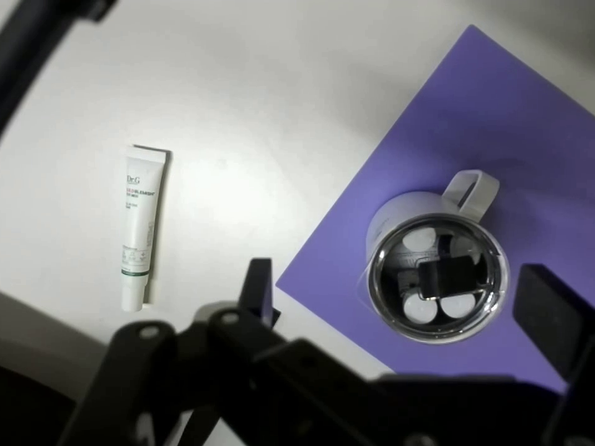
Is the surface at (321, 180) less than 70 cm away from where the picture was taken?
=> yes
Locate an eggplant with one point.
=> I don't see the eggplant anywhere in the frame.
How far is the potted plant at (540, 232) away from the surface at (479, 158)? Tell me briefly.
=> I don't see any potted plant in this image.
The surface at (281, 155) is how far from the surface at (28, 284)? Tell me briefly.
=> My estimate is 27.0 cm.
